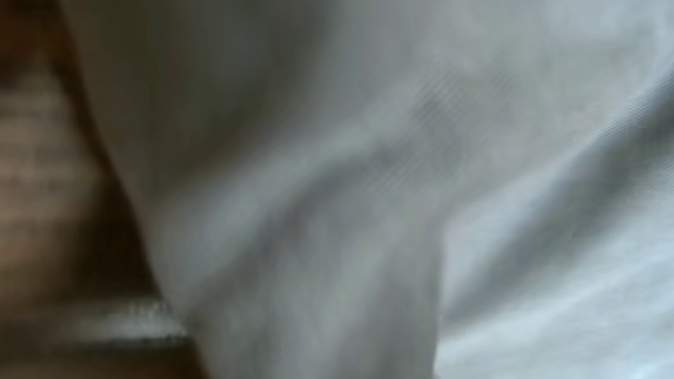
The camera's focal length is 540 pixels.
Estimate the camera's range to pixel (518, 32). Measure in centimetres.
I'd estimate 8.9 centimetres.
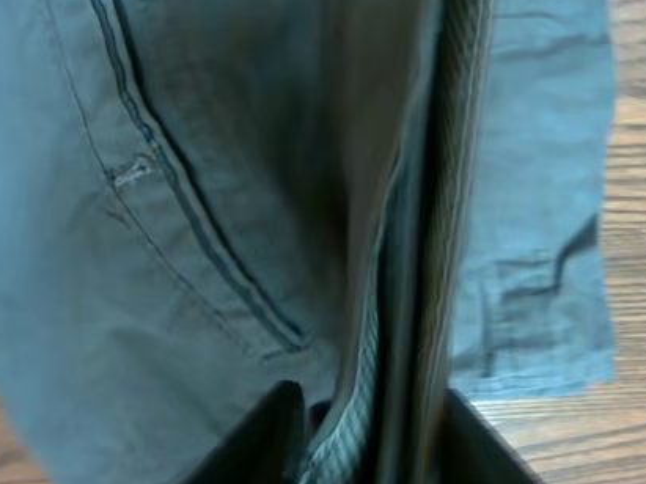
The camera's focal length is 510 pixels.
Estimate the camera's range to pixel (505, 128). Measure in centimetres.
I'd estimate 18.1 centimetres.
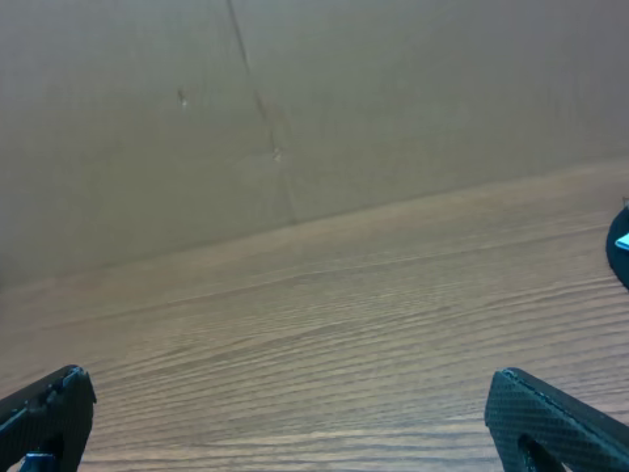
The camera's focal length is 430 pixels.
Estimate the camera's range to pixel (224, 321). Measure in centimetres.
I'd estimate 46.8 centimetres.
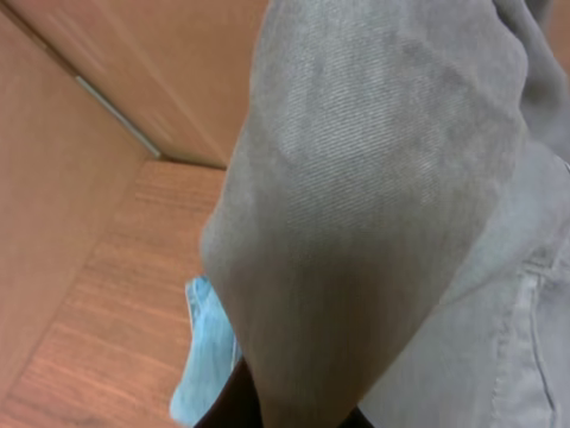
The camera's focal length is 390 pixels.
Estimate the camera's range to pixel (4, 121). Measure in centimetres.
I'd estimate 31.3 centimetres.
